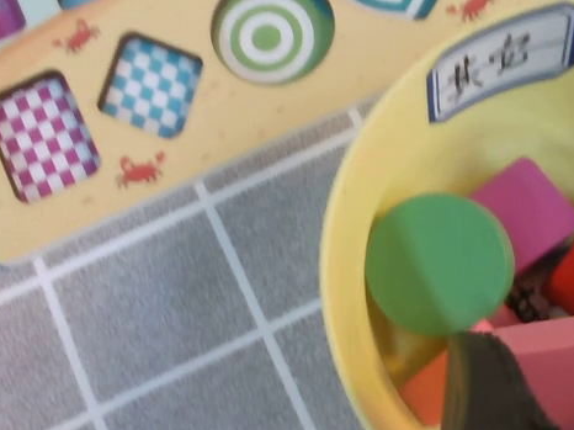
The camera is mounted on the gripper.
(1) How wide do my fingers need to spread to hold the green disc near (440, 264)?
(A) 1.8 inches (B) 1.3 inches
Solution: B
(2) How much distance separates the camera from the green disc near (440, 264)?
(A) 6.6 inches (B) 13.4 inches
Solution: A
